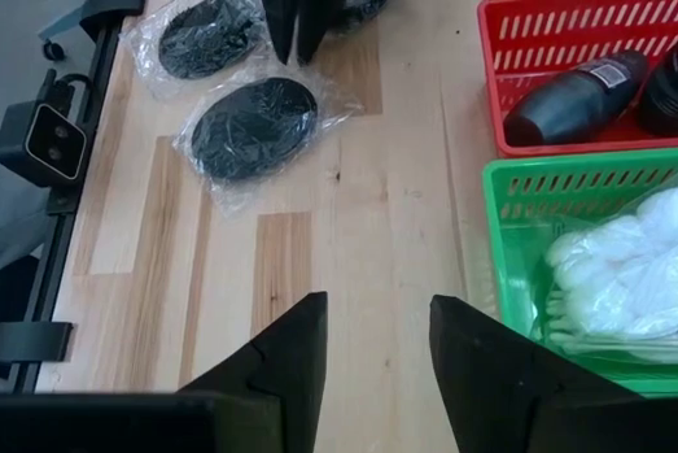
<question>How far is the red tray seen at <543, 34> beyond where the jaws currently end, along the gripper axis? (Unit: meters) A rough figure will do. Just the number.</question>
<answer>0.21</answer>
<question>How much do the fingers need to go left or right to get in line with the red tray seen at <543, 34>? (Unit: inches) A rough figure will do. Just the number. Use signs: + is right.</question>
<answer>+5</answer>
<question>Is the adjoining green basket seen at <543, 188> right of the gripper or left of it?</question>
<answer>right</answer>
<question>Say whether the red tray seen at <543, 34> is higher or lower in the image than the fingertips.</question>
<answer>higher</answer>
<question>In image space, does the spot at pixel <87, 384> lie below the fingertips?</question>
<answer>yes</answer>
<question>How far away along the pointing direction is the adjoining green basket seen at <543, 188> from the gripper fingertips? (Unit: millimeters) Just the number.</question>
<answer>131</answer>
